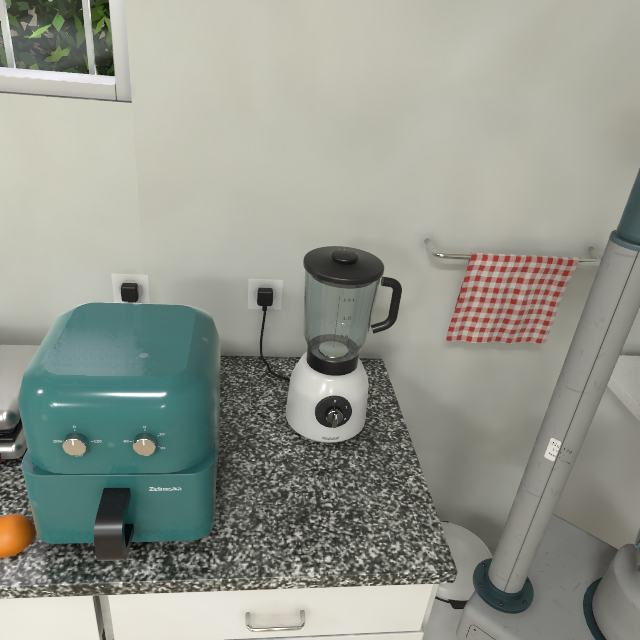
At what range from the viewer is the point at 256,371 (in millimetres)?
1339

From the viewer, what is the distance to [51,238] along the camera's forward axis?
1198 mm

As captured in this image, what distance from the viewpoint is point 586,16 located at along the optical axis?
1.088m

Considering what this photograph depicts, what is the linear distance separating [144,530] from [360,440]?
0.466 metres

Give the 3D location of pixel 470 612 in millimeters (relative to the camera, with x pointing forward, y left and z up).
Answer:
(828, -219, -426)

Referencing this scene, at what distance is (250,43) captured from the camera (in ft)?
3.453

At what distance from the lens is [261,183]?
3.888 ft

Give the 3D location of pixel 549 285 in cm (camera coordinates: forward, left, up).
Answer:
(128.0, -51.7, 7.8)

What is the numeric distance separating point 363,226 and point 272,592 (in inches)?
29.53

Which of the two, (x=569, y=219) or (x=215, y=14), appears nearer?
(x=215, y=14)

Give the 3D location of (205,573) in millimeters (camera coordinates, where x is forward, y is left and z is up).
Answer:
(867, 175, -387)

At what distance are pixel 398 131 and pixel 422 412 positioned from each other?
2.465 ft

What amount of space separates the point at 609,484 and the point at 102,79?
151.3 centimetres

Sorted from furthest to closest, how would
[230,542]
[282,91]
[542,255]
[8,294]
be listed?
[542,255]
[8,294]
[282,91]
[230,542]

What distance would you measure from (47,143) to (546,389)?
1.338 m

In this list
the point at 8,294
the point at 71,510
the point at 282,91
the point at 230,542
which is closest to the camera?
the point at 71,510

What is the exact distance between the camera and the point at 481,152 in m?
1.200

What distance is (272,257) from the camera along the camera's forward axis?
1271 mm

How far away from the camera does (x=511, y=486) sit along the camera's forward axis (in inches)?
67.96

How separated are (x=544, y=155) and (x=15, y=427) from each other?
1181mm

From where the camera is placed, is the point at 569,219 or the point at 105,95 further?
the point at 569,219

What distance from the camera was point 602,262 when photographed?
605mm
